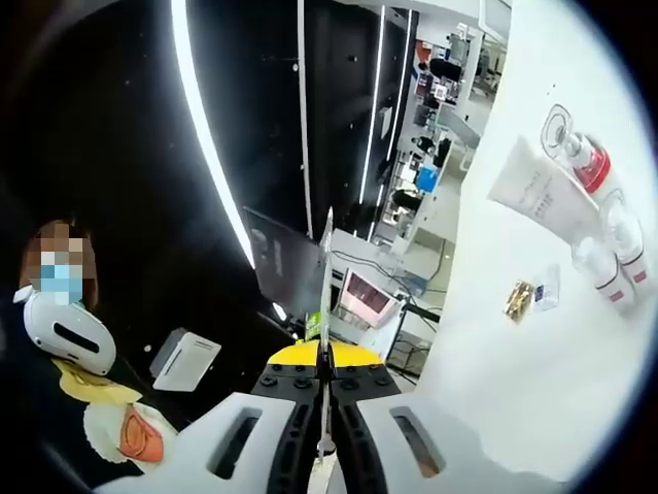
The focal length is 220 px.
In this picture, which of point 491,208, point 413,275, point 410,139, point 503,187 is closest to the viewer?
point 503,187

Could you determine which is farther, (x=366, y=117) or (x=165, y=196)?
(x=366, y=117)

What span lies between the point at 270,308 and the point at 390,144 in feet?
16.38

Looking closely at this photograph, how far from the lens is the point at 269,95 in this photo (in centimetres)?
206.9

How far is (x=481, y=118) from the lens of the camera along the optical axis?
1446 millimetres

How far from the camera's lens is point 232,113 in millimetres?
1830

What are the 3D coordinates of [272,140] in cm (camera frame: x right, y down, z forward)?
(-72.4, -136.7, 250.8)

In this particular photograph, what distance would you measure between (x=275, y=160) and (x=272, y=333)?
321.8cm

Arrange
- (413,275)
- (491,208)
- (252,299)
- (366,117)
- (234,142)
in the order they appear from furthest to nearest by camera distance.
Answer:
1. (366,117)
2. (413,275)
3. (252,299)
4. (234,142)
5. (491,208)

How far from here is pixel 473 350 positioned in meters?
0.34

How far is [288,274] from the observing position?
881 millimetres

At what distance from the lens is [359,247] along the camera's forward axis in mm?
4588

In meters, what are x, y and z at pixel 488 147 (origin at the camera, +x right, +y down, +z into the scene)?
(0.660, -0.407, 0.652)

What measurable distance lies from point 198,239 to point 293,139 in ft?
6.15

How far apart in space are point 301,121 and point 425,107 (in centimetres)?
329.9

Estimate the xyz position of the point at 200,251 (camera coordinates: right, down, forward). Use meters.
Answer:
(-1.483, 0.047, 2.207)

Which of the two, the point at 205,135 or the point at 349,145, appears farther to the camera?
the point at 349,145

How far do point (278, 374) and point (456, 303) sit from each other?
0.63m

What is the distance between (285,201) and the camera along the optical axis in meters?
3.32

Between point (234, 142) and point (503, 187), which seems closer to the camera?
point (503, 187)

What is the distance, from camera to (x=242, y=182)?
2.44m

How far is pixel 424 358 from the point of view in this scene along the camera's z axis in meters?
2.18

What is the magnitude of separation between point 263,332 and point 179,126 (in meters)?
3.71
